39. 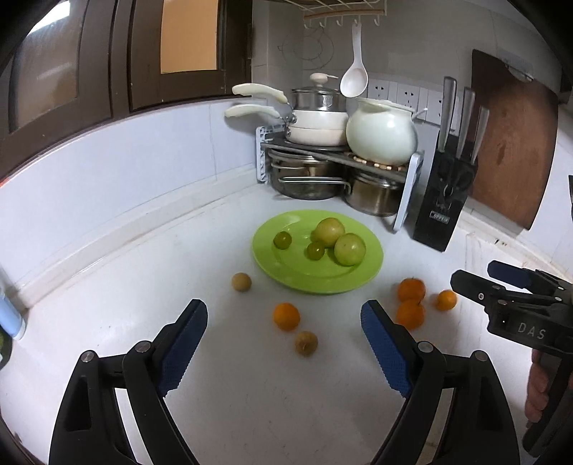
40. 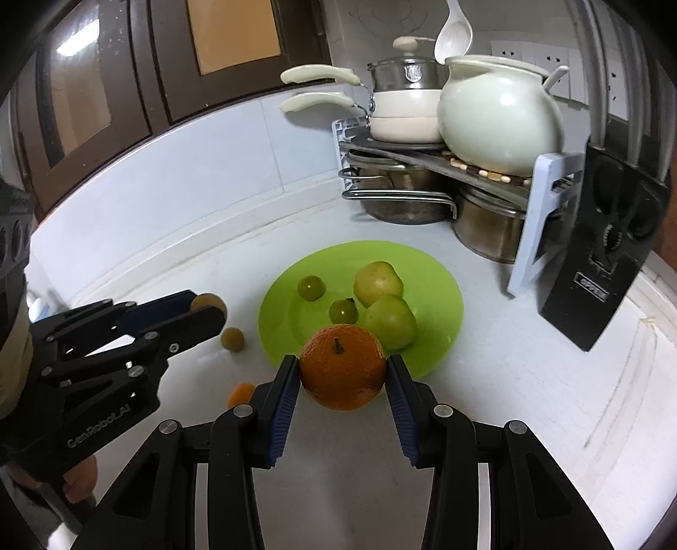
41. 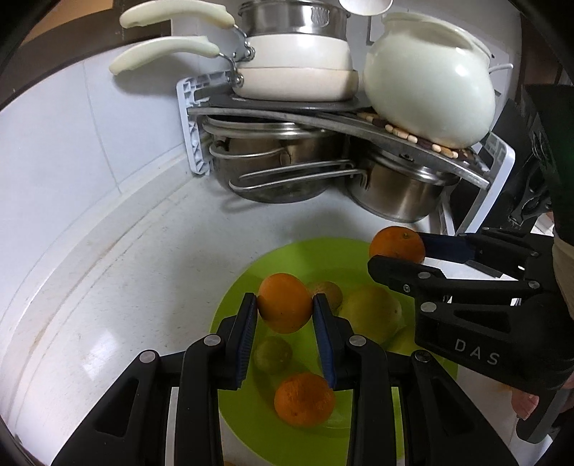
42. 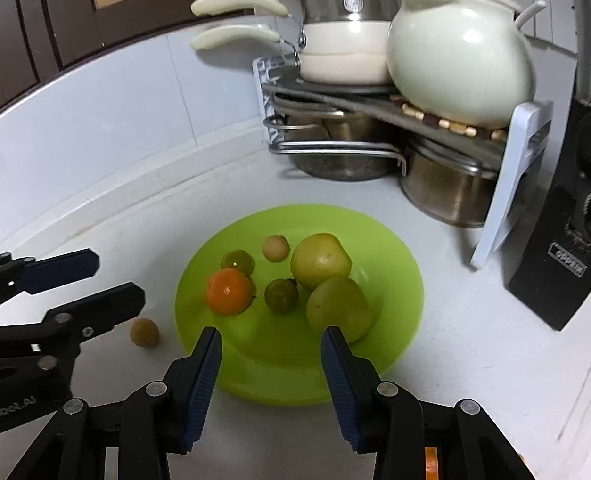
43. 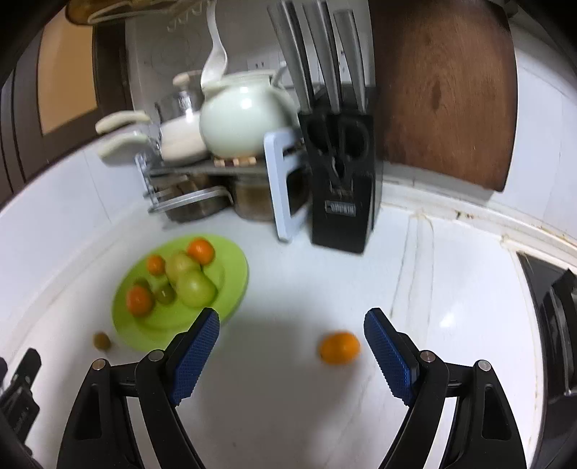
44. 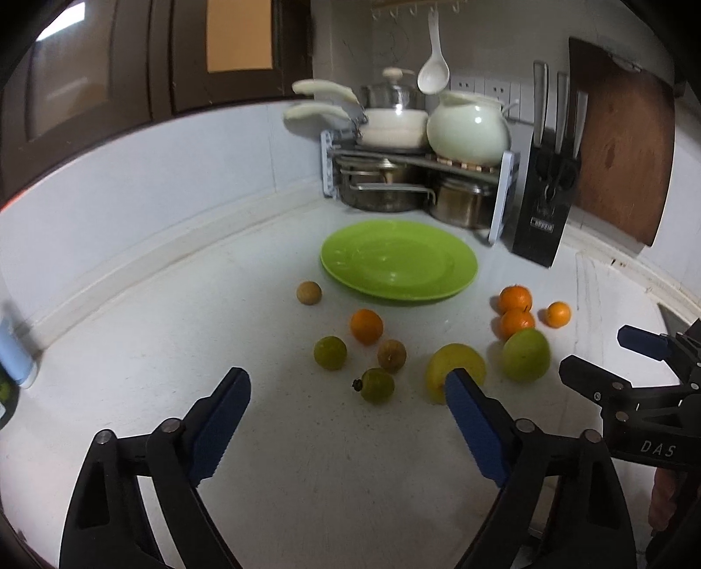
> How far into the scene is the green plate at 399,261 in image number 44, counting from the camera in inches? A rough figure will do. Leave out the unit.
15
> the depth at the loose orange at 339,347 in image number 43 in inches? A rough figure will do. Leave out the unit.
7
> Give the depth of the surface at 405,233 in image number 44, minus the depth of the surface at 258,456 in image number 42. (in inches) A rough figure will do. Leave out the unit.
11
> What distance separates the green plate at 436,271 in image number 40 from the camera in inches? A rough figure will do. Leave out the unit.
12
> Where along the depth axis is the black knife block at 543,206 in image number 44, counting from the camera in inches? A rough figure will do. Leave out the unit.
13
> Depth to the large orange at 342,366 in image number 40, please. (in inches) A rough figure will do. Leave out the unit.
4
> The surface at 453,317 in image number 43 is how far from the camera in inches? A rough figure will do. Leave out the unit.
8
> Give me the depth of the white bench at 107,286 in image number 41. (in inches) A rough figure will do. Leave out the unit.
8
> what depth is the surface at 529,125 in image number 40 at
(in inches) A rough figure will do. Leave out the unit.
6
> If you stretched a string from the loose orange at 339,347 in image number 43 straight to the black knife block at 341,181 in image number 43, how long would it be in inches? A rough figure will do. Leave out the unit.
8
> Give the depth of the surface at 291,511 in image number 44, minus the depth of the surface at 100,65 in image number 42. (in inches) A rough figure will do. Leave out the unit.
-6
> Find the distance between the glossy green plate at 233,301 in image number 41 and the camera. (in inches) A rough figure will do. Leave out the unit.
7
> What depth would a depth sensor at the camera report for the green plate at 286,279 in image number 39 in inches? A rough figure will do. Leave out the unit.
12
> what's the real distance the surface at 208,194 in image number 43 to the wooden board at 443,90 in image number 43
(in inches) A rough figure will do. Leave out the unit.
18
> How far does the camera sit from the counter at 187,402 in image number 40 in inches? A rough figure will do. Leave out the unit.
9
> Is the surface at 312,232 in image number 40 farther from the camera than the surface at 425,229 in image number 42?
Yes
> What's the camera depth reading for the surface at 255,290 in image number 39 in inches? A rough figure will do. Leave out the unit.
12
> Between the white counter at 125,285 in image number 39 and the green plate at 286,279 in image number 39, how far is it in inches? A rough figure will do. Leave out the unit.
11
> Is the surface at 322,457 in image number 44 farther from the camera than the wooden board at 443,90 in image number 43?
No
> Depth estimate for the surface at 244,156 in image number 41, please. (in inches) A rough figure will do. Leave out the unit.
8
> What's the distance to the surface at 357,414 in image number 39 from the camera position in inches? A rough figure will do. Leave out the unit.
6
